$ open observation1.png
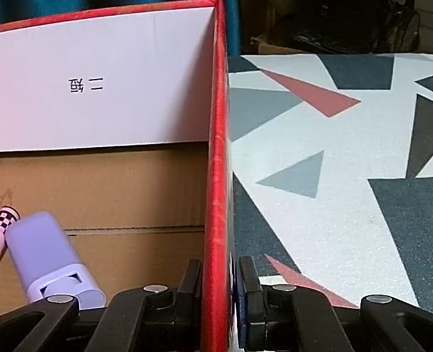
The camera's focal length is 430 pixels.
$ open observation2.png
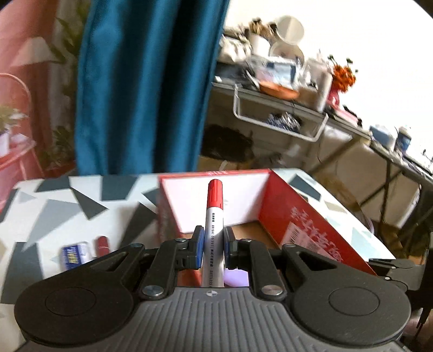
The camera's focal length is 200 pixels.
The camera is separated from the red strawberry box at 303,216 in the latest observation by 32.0 centimeters.
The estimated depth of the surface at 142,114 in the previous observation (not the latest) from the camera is 34.8 centimeters.
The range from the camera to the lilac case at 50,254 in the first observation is 24.6 centimeters.
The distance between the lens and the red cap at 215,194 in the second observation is 16.1 centimeters.
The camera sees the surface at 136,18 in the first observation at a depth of 31.1 centimeters.
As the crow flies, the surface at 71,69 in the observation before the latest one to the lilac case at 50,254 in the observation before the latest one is 15.6 centimeters.
